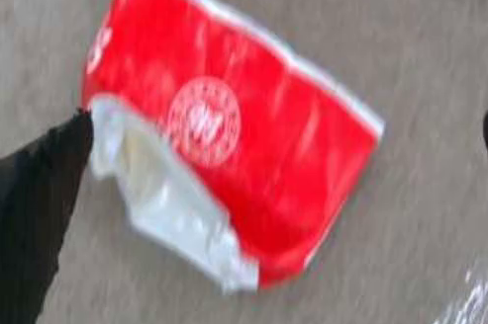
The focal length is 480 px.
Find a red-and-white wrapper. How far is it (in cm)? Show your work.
Location: (237, 147)
Edges: (89, 52), (333, 220)
Span in pixels = √((333 − 89)² + (220 − 52)²) = 296 px
Actual span ≈ 14.6 cm
Depth = focal length × actual span ÷ span in pixels = 480 × 14.6 ÷ 296 = 23.7 cm
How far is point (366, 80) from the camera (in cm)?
26.7
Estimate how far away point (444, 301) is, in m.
0.250
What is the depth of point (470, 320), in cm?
24.8
